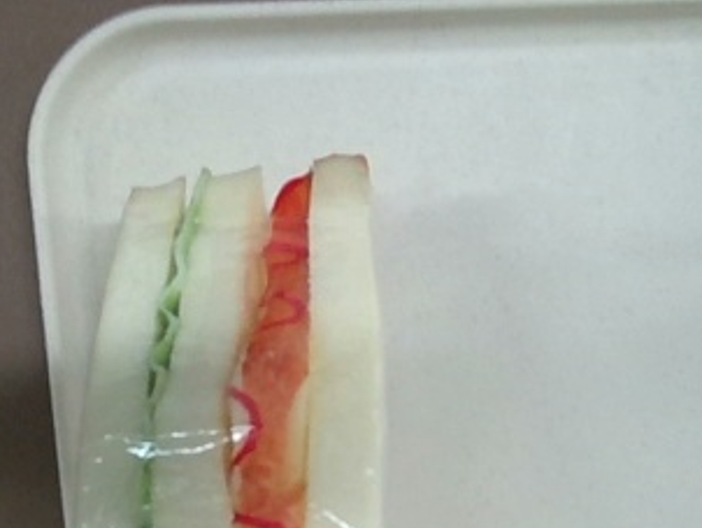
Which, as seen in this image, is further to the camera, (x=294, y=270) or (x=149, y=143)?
(x=149, y=143)

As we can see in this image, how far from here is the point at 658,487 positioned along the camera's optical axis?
23.3 cm

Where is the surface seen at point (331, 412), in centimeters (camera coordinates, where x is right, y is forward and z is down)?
(-0.3, 13.7, 2.3)

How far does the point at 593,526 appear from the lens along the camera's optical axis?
0.231 m

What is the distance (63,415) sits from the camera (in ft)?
0.715

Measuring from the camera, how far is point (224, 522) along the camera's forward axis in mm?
127

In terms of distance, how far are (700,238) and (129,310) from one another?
0.155 m

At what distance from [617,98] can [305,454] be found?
14.5 centimetres

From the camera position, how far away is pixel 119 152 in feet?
0.733

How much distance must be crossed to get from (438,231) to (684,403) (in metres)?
0.080

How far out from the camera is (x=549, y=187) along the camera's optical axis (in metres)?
0.233

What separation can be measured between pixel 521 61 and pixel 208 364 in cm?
13.2

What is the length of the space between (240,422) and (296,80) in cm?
11.7

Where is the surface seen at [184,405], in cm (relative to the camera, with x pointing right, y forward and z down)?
(-2.5, 13.6, 2.2)

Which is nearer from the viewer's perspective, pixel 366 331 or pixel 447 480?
pixel 366 331

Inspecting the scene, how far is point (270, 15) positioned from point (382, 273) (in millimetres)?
67

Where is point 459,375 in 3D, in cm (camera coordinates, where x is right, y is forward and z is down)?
(2.8, 22.9, 2.9)

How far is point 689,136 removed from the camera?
23.7cm

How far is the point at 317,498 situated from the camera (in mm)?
130

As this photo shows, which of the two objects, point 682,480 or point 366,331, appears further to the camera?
point 682,480

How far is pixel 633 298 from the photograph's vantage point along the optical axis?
234 millimetres
